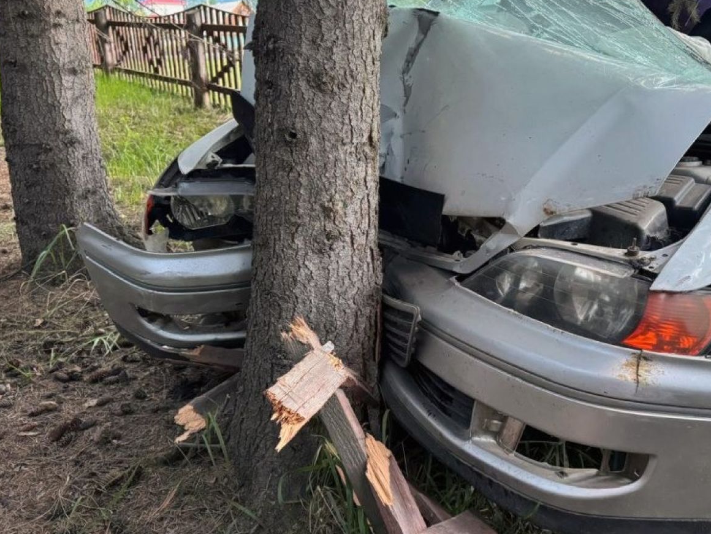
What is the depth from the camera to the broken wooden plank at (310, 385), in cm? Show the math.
Edges: (275, 450), (352, 374)
Actual size parallel to the image plane ~ 27.1 cm
Size in pixels = sqrt((352 - 275)**2 + (450 - 374)**2) = 108 px
Focal length ~ 660 px
Distance = focal length * actual size / size in pixels = 660 * 27.1 / 108 = 165.6 cm
